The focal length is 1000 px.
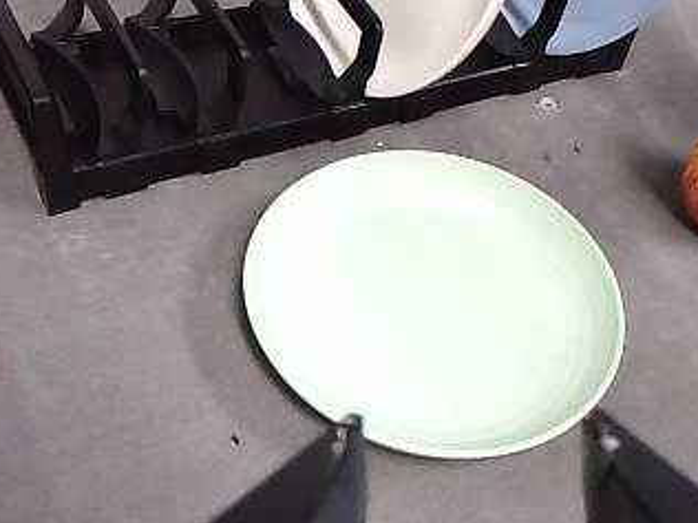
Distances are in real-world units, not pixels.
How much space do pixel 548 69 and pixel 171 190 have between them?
0.874ft

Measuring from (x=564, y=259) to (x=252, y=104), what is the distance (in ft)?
0.684

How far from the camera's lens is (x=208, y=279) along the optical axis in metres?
0.537

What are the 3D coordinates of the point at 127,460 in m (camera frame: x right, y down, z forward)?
(-0.098, 0.089, 0.466)

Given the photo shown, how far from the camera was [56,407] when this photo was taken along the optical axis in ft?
1.573

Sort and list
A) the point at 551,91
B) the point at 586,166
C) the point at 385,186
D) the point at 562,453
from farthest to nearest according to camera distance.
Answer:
the point at 551,91, the point at 586,166, the point at 385,186, the point at 562,453

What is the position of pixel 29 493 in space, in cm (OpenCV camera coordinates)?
(-13.4, 9.9, 45.3)

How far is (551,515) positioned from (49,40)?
1.242 feet

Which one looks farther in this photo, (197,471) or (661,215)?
(661,215)

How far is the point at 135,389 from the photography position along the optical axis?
0.490 meters

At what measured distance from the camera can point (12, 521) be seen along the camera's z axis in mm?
444

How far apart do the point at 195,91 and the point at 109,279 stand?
4.89 inches

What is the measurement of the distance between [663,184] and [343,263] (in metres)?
0.227

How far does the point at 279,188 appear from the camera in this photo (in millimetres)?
583

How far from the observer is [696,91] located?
694mm

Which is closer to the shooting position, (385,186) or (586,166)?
(385,186)

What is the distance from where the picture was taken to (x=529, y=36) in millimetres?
656

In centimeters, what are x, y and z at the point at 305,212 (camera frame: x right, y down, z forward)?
(-2.3, -2.7, 55.3)

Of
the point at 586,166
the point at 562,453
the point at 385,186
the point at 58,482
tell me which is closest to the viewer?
the point at 58,482

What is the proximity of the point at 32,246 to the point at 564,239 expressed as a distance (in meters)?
0.283

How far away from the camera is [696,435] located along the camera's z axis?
1.671 feet

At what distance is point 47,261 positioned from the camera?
531 mm

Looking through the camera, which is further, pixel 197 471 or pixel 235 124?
pixel 235 124
